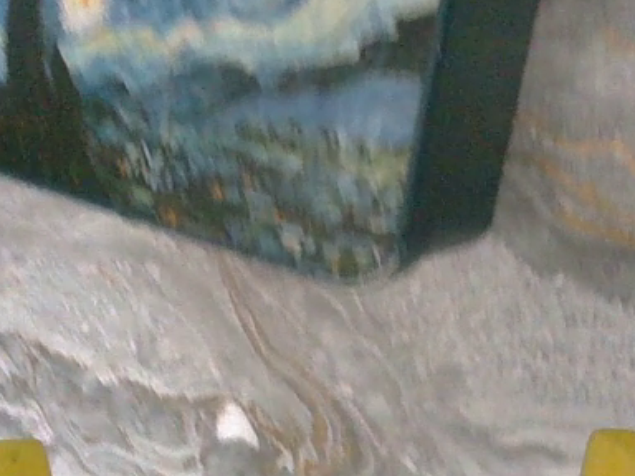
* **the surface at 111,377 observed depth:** 30.7cm
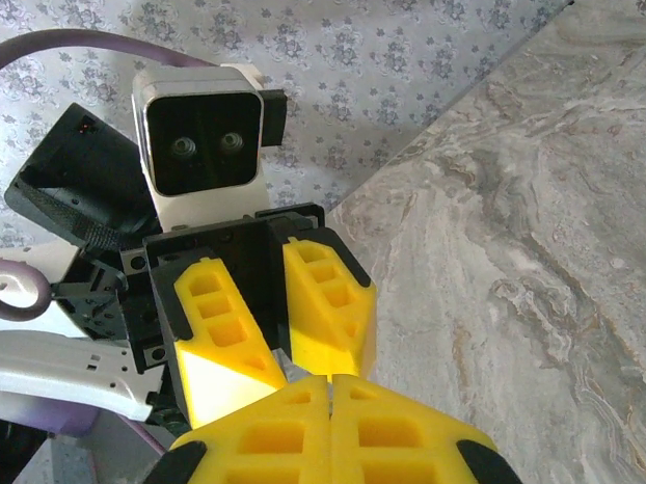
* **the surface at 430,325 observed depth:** 44.1cm
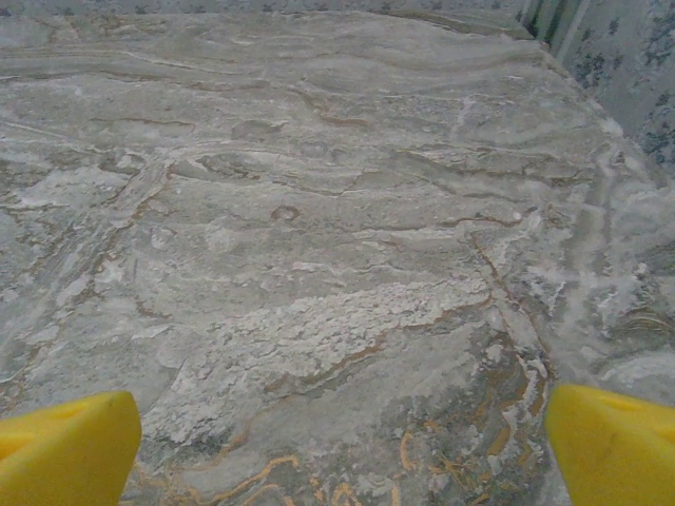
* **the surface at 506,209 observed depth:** 22.6cm
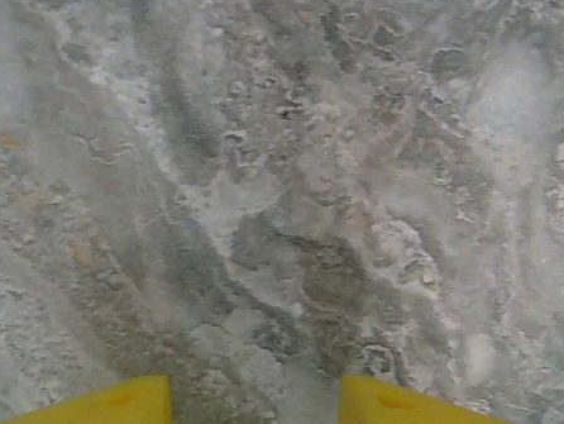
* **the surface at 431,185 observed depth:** 9.6cm
